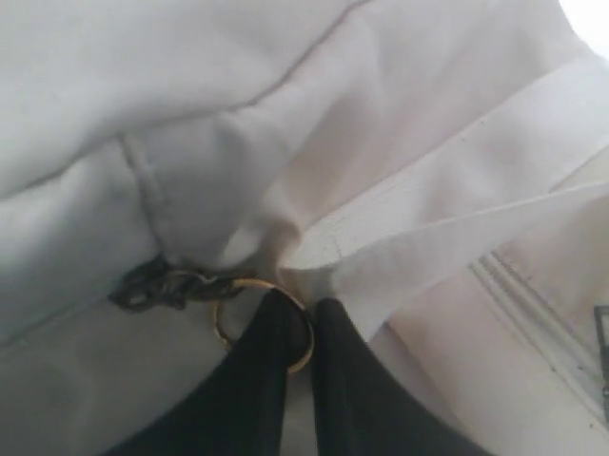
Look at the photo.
from the fingertips, is the dark slider at (x=152, y=285) under 0.9 inches away
(yes/no)
no
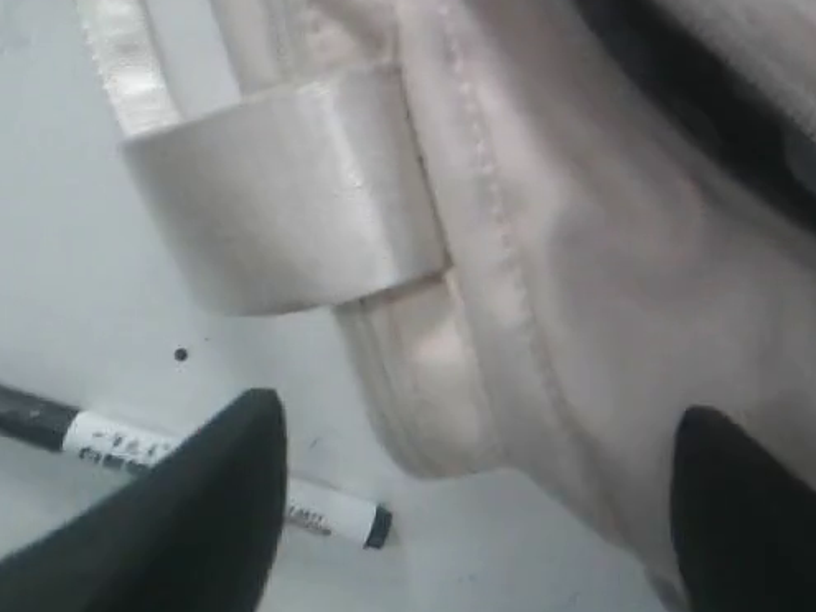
from the fingertips, is the marker at (x=76, y=436) under 3 inches away
(yes/no)
no
